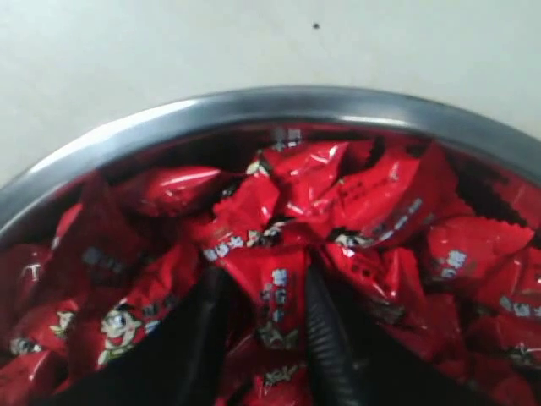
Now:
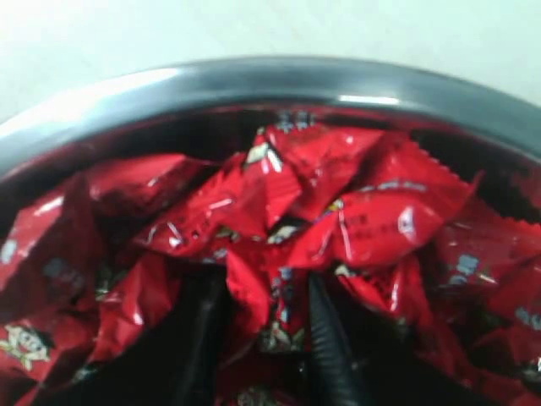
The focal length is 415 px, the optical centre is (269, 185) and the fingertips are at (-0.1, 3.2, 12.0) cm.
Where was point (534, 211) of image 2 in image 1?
[514, 214]
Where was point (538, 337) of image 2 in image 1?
[520, 323]
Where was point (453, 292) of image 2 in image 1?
[445, 283]
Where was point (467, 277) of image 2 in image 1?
[456, 270]
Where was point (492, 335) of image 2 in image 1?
[481, 323]
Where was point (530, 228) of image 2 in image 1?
[511, 228]
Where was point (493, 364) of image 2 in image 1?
[482, 350]
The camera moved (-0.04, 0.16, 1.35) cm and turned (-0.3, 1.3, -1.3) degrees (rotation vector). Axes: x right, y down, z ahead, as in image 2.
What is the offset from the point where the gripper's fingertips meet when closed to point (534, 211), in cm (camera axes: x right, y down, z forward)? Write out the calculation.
Same point in image 1: (514, 214)
Lens distortion: small
Without the rotation = (514, 214) rotated by (0.3, -1.3, 1.3) degrees = (501, 217)
Disparity in x = 501 − 534 = -33 px
Pixels from centre = 501 − 269 = 232 px
Depth = (focal length × move right − pixels from centre × move ahead) ÷ disparity = (415 × (-0.04) − 232 × 1.35) ÷ (-33) = (-16.6 − 313.2) ÷ (-33) = -329.8 ÷ (-33) = 10.0 cm
Right of the camera = (x − centre x) × depth ÷ focal length = (534 − 269) × 10.0 ÷ 415 = 6.4 cm
Down from the camera = (y − centre y) × depth ÷ focal length = (211 − 185) × 10.0 ÷ 415 = 0.6 cm
Offset = (right, down, depth) − fingertips = (6.4, 0.6, 10.0) − (-0.1, 3.2, 12.0) = (6.5, -2.6, -2.0) cm
Would closing now pinch that exact spot? no
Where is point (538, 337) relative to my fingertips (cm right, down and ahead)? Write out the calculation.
Same point in image 1: (520, 323)
Lens distortion: small
Without the rotation = (520, 323) rotated by (0.3, -1.3, 1.3) degrees = (504, 324)
Disparity in x = 504 − 538 = -34 px
Pixels from centre = 504 − 269 = 235 px
Depth = (focal length × move right − pixels from centre × move ahead) ÷ disparity = (415 × (-0.04) − 235 × 1.35) ÷ (-34) = (-16.6 − 317.25) ÷ (-34) = -333.85 ÷ (-34) = 9.8 cm
Right of the camera = (x − centre x) × depth ÷ focal length = (538 − 269) × 9.8 ÷ 415 = 6.4 cm
Down from the camera = (y − centre y) × depth ÷ focal length = (337 − 185) × 9.8 ÷ 415 = 3.6 cm
Offset = (right, down, depth) − fingertips = (6.4, 3.6, 9.8) − (-0.1, 3.2, 12.0) = (6.5, 0.4, -2.2) cm
Would closing now pinch that exact spot? no
